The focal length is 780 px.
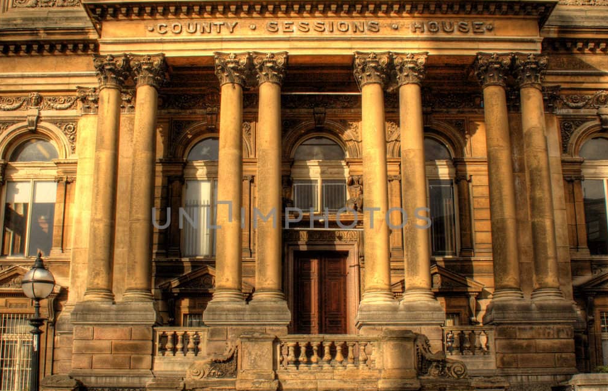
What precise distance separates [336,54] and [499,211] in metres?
6.82

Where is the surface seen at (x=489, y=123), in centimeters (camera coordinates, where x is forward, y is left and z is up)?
(2372, -562, 217)

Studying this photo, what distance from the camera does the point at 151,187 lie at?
2310 cm

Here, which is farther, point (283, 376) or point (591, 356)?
point (591, 356)

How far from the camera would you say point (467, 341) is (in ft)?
71.0

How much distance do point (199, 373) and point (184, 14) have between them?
39.1 ft

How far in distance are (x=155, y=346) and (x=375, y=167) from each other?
8.07 metres

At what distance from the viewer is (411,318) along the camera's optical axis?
21.3 m

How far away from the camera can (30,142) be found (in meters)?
27.0

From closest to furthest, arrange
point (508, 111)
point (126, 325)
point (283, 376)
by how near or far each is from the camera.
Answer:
point (283, 376) → point (126, 325) → point (508, 111)

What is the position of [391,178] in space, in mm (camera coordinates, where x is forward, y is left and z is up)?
(25675, -2887, 566)

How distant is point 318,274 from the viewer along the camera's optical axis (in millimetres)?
25394

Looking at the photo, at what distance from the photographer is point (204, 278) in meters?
24.6

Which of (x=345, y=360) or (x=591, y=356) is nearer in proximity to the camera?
(x=345, y=360)

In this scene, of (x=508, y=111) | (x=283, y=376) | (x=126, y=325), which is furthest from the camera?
(x=508, y=111)

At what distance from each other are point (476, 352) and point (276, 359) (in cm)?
712

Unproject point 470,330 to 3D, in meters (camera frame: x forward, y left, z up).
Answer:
(21.69, -4.65, -3.77)

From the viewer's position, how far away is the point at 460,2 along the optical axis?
78.7ft

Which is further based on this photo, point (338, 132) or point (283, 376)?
point (338, 132)

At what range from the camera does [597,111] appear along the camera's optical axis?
2663 cm

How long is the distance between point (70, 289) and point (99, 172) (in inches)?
162

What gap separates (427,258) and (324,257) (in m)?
4.36

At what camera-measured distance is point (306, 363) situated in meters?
17.1
